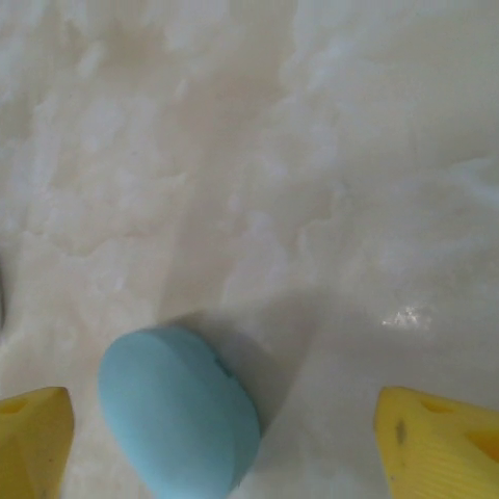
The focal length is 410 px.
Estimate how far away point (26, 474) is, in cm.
7.4
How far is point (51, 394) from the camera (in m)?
0.09
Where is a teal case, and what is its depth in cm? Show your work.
Pixel: (178, 411)
Opposite edges: (125, 451), (233, 374)
Size in pixels = √((233 - 125)² + (451 - 374)²) = 133 px
Physical size ≈ 4.3 cm
Distance from the camera = focal length × physical size / size in pixels = 410 × 4.3 / 133 = 13.3 cm
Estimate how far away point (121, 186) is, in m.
0.17
